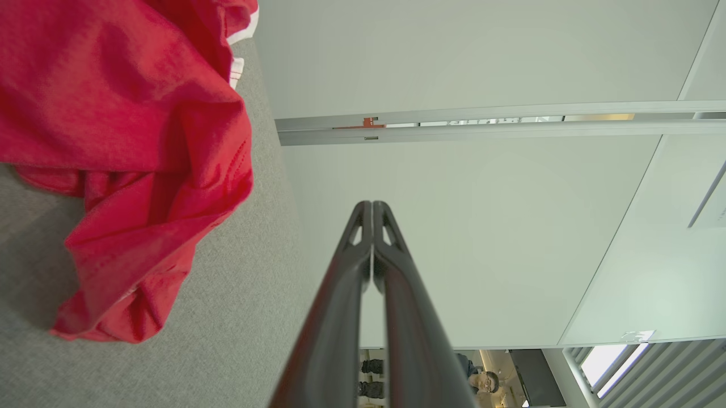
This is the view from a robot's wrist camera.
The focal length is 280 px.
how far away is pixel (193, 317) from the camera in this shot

Around 202 millimetres.

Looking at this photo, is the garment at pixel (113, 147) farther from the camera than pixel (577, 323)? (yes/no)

No.

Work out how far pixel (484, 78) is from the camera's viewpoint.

Around 611 millimetres.

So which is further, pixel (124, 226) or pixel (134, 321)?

Pixel (134, 321).

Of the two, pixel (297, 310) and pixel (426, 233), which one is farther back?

Pixel (426, 233).

